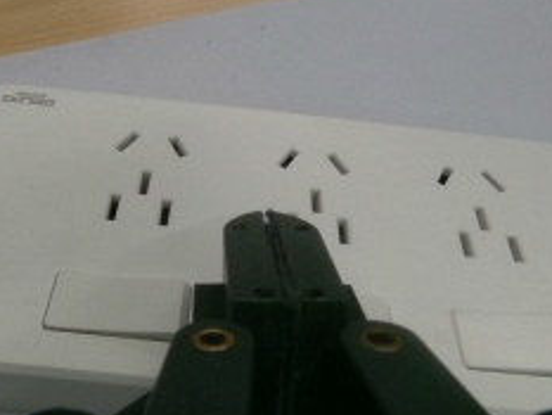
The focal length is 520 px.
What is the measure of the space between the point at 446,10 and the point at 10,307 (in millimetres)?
241

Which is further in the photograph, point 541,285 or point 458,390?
point 541,285

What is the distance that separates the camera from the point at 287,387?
80 mm

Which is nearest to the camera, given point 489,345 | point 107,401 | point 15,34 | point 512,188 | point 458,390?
point 458,390

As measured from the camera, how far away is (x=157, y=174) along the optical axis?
13.2cm

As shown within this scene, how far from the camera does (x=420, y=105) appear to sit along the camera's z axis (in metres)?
0.211

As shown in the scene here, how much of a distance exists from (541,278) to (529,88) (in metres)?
0.127

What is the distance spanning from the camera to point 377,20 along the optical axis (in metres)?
0.248

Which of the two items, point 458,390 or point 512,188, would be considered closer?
point 458,390

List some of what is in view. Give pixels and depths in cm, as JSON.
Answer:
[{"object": "switches", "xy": [122, 304], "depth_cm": 10.4}]

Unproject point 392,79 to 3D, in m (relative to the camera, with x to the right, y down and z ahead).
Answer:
(0.046, -0.052, 0.219)

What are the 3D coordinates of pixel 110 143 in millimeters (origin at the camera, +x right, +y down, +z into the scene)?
(-45, -17, 136)

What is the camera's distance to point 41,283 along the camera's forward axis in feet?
0.346

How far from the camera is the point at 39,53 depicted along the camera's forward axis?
0.194m

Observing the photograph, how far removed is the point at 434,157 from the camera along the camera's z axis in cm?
15.4

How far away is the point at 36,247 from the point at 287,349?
0.066 metres

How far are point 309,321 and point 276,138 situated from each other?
78 millimetres

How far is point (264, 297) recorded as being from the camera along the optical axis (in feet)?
0.263
